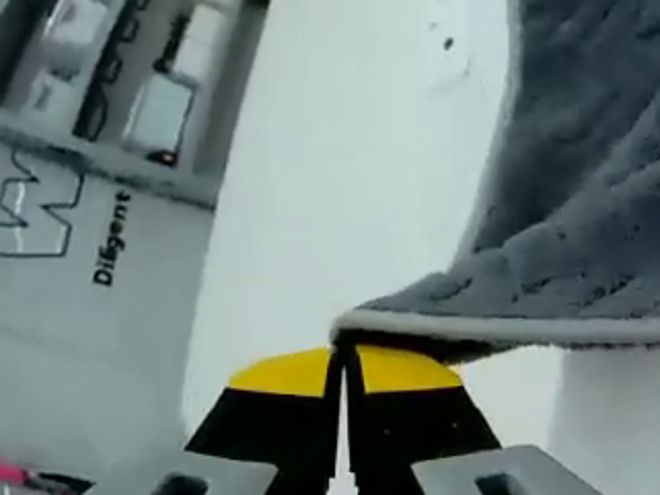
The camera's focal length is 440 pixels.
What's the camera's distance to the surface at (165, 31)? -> 234.5 centimetres
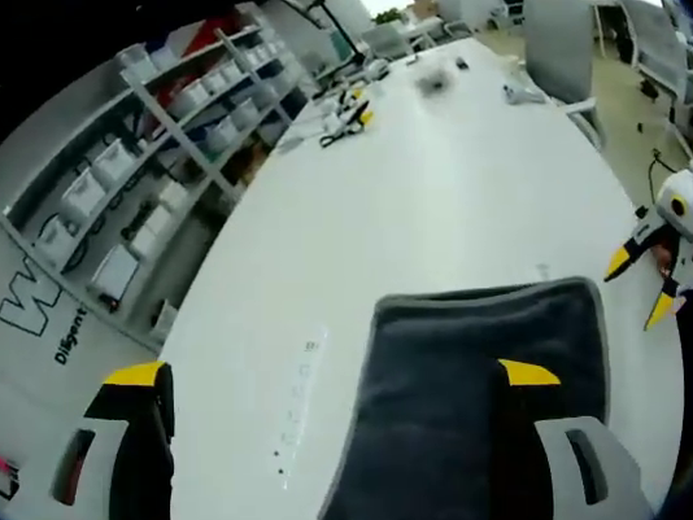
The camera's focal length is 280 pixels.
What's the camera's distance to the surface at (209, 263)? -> 86.9 centimetres
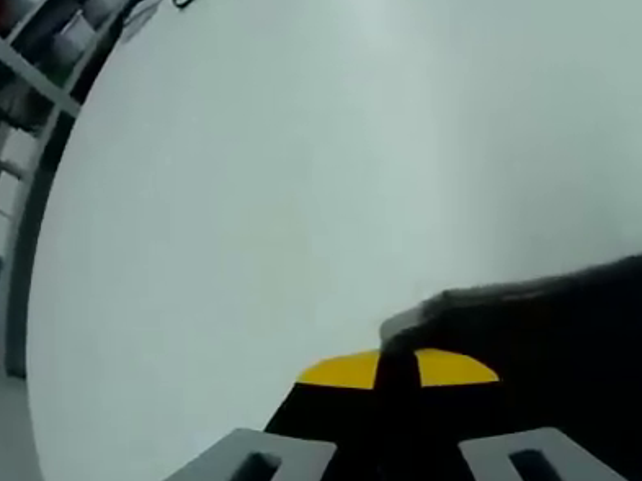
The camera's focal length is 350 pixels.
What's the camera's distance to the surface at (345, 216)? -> 18.9 centimetres
